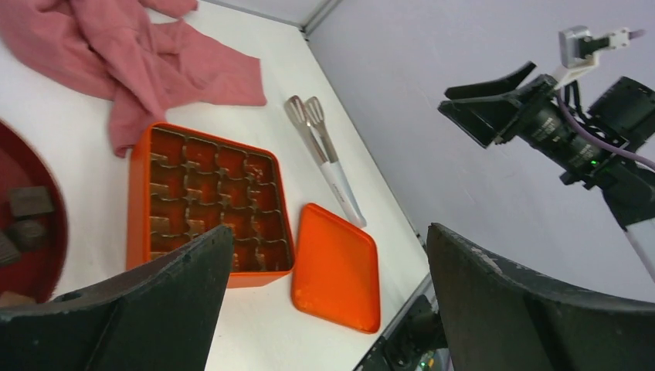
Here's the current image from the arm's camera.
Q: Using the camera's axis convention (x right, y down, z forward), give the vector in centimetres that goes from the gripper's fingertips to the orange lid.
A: [0.7, 13.9, 39.2]
